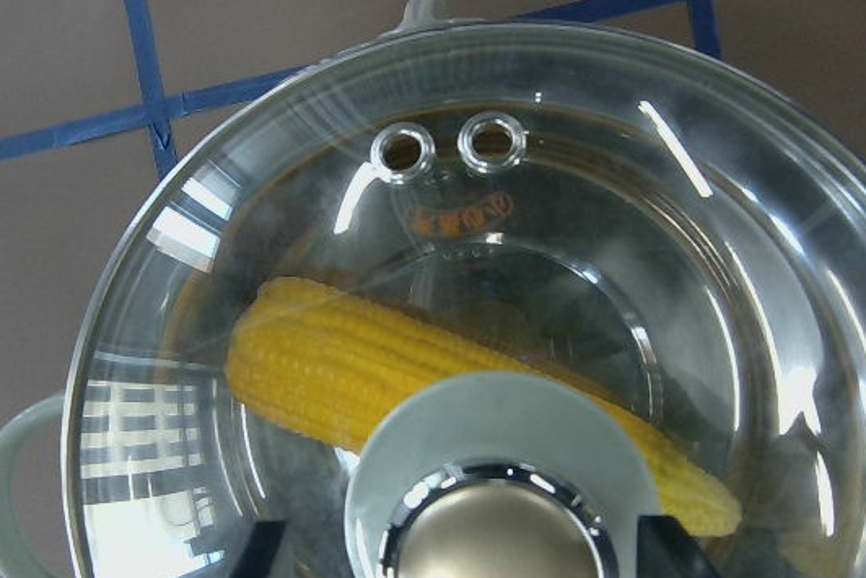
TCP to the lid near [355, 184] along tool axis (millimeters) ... 87
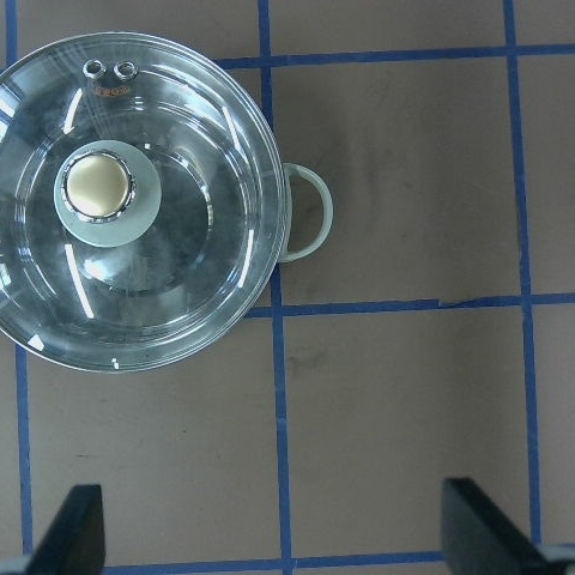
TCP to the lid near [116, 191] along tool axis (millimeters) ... 181
